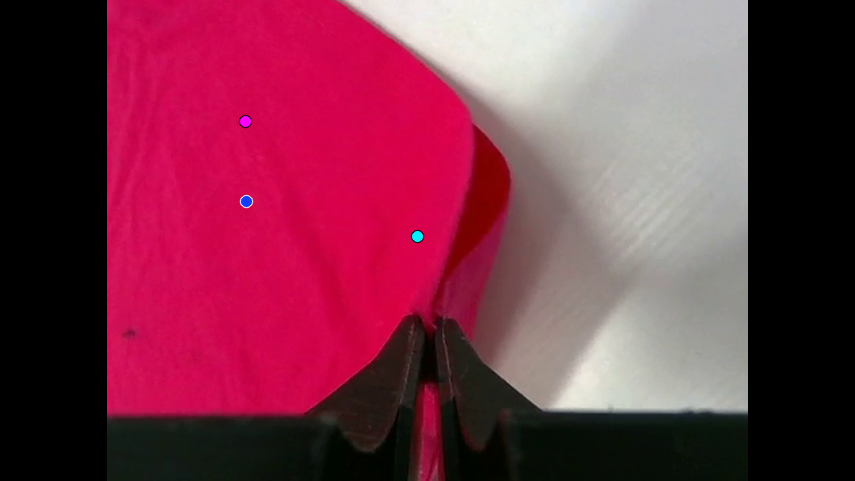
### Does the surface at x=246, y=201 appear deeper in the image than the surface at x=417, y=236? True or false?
True

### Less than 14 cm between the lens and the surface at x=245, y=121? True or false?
False

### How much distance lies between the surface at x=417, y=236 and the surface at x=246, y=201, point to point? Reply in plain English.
The direct distance between the surface at x=417, y=236 and the surface at x=246, y=201 works out to 12.0 cm.

